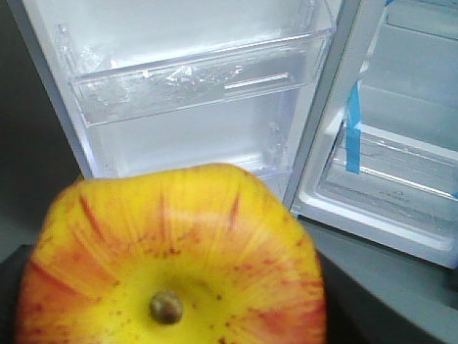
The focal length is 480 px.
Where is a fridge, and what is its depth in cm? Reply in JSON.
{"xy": [319, 66], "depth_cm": 52.8}
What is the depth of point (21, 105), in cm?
147.2
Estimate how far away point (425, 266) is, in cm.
112.4
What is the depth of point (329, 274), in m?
0.10
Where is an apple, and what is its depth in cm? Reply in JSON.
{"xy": [173, 289], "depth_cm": 9.6}
